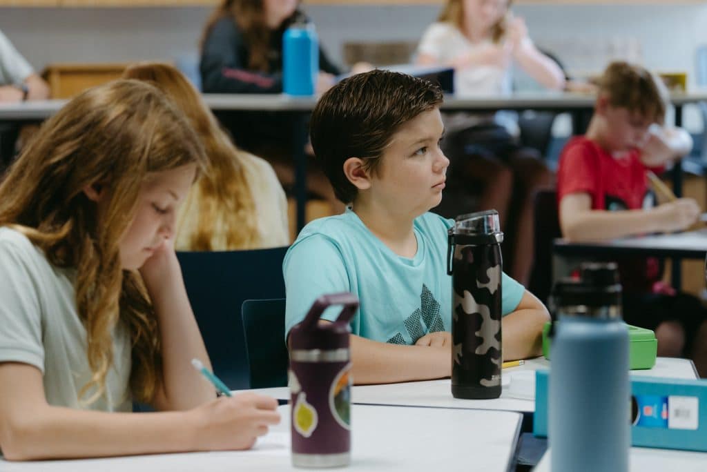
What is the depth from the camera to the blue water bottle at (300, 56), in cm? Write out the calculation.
Edges: (301, 15), (301, 96)
Physical span across the view ≈ 26.2 cm
Apparent span = 96 - 15 = 81 px
Focal length ≈ 1880 px
Distance from the camera = focal length * physical span / apparent span = 1880 * 26.2 / 81 = 608.1 cm
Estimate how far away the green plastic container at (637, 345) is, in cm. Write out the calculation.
Edges: (542, 342), (657, 348)
Physical span across the view ≈ 17.1 cm
Apparent span = sqrt((657 - 542)^2 + (348 - 342)^2) = 115 px
Distance from the camera = focal length * physical span / apparent span = 1880 * 17.1 / 115 = 279.5 cm
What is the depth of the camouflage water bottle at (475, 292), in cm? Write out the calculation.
Edges: (475, 213), (475, 399)
Physical span across the view ≈ 25.8 cm
Apparent span = 399 - 213 = 186 px
Distance from the camera = focal length * physical span / apparent span = 1880 * 25.8 / 186 = 260.8 cm
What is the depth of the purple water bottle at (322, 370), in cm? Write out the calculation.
Edges: (324, 294), (315, 468)
Physical span across the view ≈ 20.9 cm
Apparent span = sqrt((324 - 315)^2 + (468 - 294)^2) = 174 px
Distance from the camera = focal length * physical span / apparent span = 1880 * 20.9 / 174 = 225.8 cm
